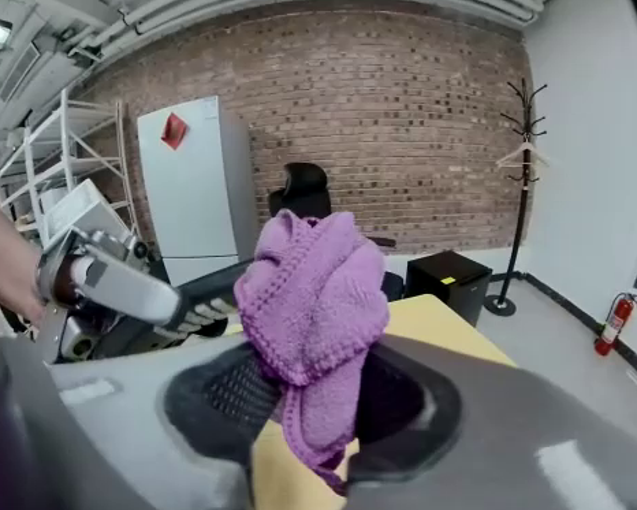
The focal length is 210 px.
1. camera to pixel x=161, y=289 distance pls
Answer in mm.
Maybe 104 millimeters.
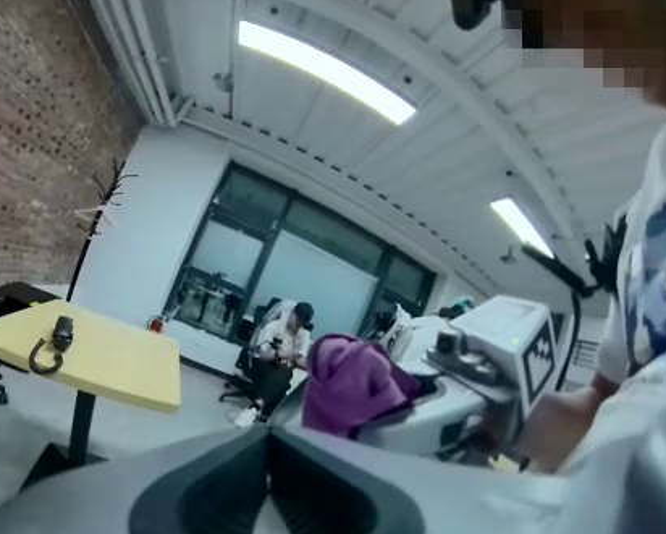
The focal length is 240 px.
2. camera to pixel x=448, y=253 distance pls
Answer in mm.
Maybe 3631 millimeters.
